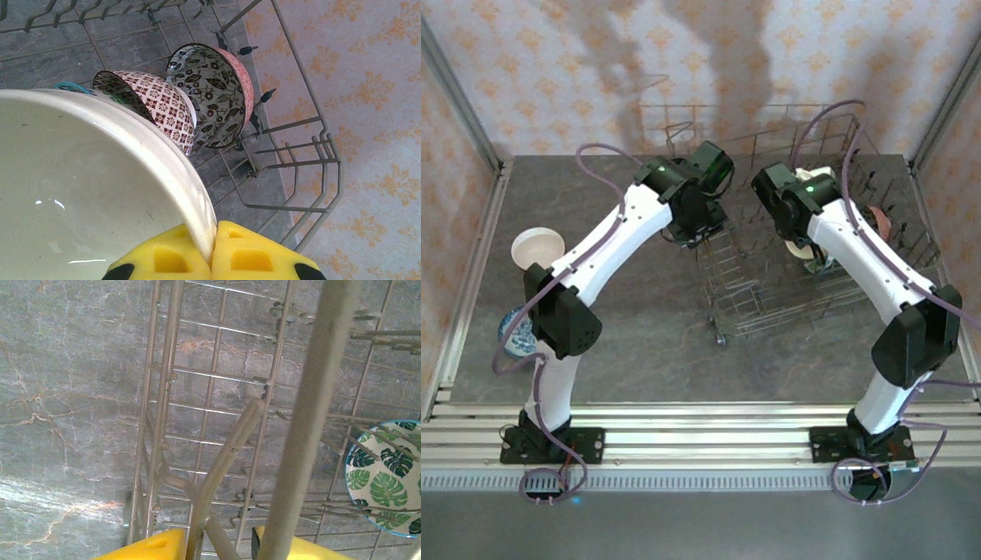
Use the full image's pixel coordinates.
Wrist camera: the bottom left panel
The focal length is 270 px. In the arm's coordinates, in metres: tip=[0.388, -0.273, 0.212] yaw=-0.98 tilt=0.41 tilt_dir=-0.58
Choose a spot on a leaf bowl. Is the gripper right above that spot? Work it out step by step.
Leaf bowl: at (397, 478)
Going straight down, the gripper lands at: (151, 423)
Offset right in the image: about 0.265 m
Offset up in the image: about -0.078 m
Image right, in the arm's axes = (cos(yaw), sin(yaw)) = (cos(-0.98), sin(-0.98)) = (0.557, -0.830)
Image up, in the arm's axes = (-sin(yaw), cos(yaw)) = (0.830, 0.557)
Move = offset right * image right + offset up * image up = 0.265 * (0.557, -0.830) + (-0.078) * (0.830, 0.557) = (0.083, -0.263) m
Target = tip + move = (0.388, -0.273) + (0.083, -0.263) = (0.471, -0.536) m
Length of the move = sqrt(0.083^2 + (-0.263)^2) = 0.276 m
Lined up (within 0.02 m)? 0.276 >= 0.02, so no
